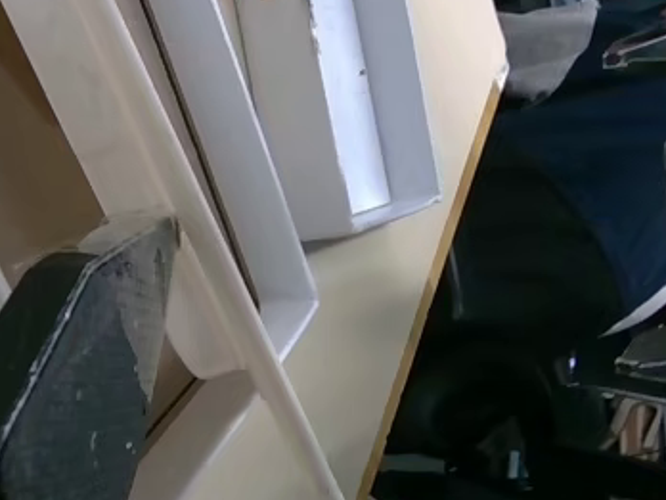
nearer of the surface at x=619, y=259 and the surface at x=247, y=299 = The surface at x=247, y=299
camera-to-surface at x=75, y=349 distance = 3 inches
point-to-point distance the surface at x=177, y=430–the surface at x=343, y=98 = 7 inches
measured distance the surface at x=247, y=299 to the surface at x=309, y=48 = 5 inches
